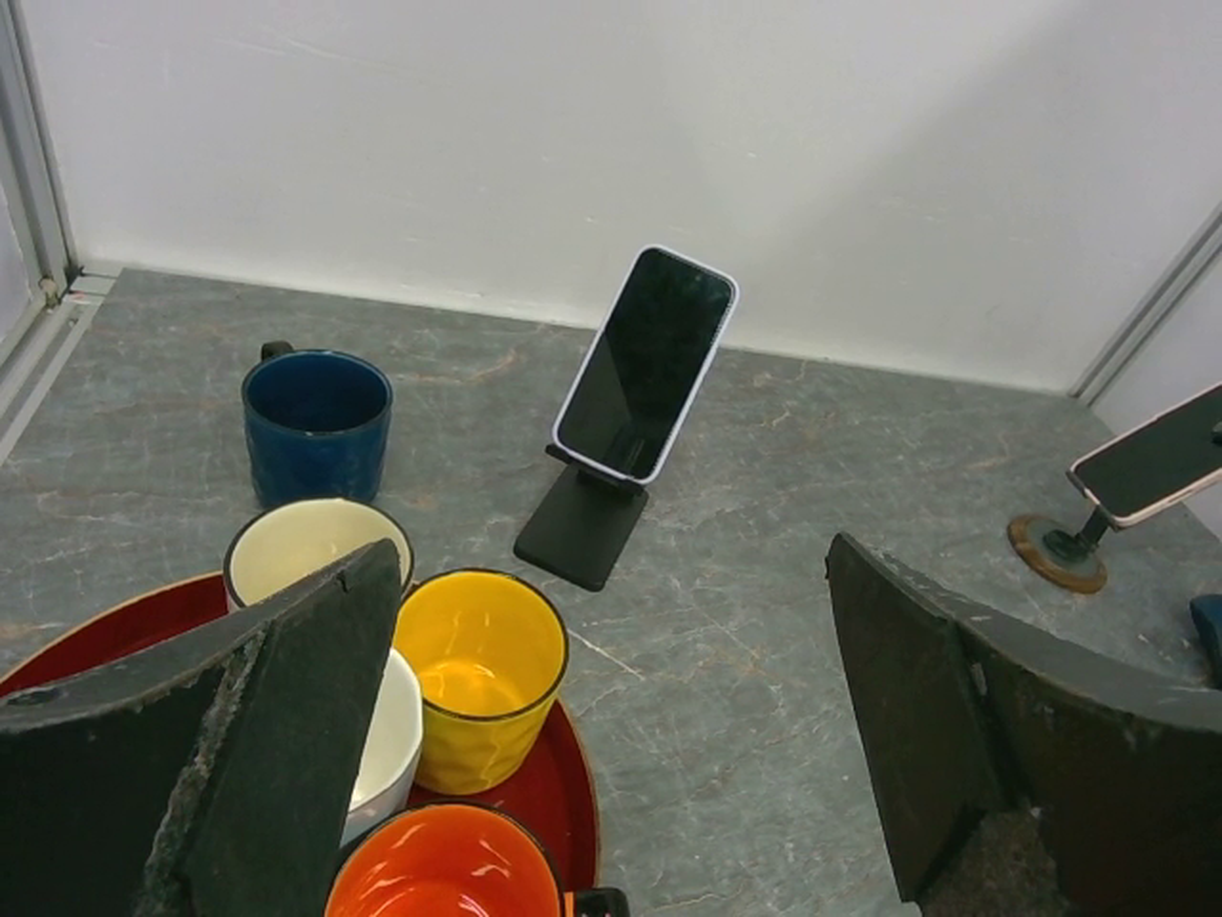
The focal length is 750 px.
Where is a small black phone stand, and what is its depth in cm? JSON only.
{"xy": [575, 535], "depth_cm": 54.5}
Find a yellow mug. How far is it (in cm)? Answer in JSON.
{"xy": [482, 639], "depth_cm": 42.0}
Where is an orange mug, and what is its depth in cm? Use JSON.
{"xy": [447, 858], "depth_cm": 31.3}
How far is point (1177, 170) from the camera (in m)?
0.817
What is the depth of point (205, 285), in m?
0.660
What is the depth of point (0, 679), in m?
0.345
